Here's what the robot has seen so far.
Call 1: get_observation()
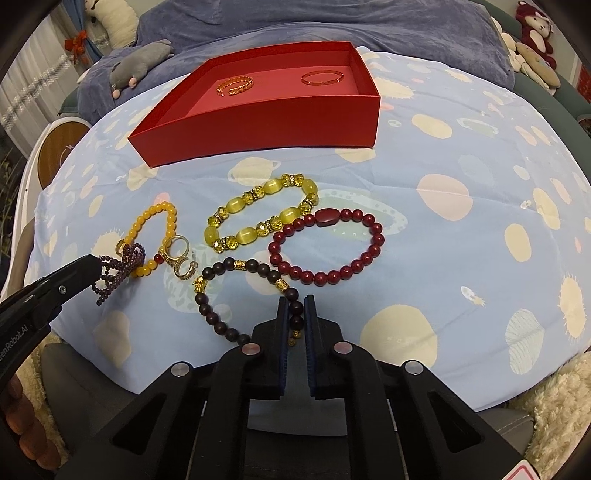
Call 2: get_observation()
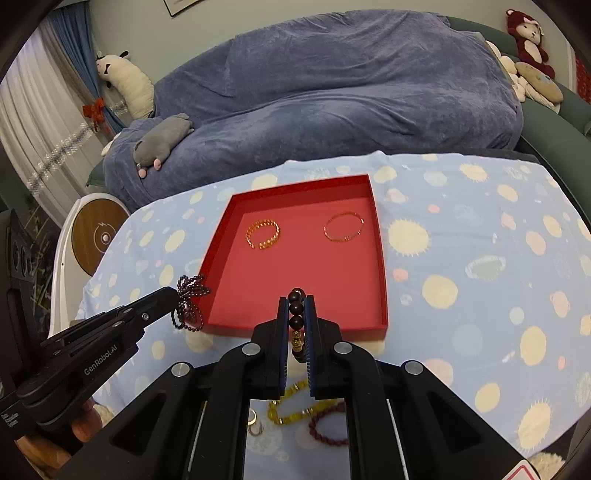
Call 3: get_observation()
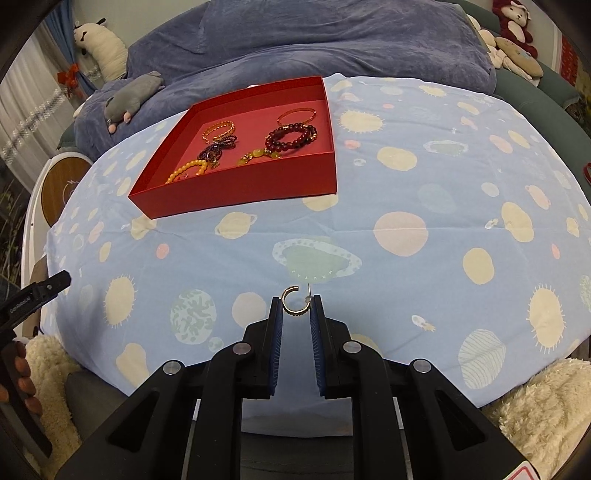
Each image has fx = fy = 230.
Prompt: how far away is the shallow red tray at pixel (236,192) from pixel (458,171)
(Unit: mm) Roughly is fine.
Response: around 247 millimeters

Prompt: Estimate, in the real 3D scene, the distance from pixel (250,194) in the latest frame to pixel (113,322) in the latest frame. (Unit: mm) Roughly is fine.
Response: around 216 millimeters

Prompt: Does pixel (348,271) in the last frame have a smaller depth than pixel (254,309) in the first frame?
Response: no

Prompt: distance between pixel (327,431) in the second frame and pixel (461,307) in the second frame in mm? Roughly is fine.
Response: around 204 millimeters

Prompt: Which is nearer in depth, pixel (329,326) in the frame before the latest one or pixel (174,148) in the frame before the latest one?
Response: pixel (329,326) in the frame before the latest one

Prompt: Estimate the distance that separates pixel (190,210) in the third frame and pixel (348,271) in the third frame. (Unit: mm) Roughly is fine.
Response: around 185 millimeters

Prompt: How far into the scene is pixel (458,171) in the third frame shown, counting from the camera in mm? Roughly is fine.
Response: around 205 millimeters

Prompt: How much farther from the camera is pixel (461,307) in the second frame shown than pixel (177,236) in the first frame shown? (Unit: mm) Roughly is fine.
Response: 54 millimeters

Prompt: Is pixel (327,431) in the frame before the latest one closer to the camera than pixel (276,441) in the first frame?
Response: no

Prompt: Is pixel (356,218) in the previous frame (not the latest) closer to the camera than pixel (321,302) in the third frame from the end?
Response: no

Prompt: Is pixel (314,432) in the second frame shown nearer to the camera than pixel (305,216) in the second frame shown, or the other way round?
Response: pixel (314,432) in the second frame shown

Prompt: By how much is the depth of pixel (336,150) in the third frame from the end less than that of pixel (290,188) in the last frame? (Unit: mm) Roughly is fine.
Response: 31 millimeters

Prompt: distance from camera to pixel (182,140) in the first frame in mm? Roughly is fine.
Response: around 178 millimeters

